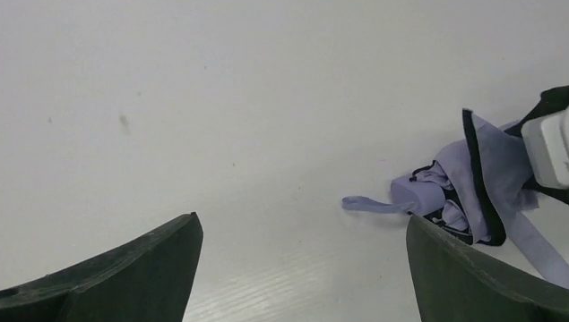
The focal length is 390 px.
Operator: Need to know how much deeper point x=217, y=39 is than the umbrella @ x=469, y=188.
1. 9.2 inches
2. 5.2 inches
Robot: 2.
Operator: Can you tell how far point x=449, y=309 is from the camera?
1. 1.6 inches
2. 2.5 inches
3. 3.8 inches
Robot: 3.
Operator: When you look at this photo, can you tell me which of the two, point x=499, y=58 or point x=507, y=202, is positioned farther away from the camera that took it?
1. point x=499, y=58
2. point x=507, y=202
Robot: 1.
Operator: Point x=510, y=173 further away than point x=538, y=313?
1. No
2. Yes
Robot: 2.
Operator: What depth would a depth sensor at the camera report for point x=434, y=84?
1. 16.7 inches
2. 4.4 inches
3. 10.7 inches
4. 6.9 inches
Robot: 1.
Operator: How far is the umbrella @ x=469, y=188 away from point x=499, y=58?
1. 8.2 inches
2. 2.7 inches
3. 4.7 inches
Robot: 1.
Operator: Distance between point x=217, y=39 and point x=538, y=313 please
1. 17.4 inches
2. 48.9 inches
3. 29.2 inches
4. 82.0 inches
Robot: 1.
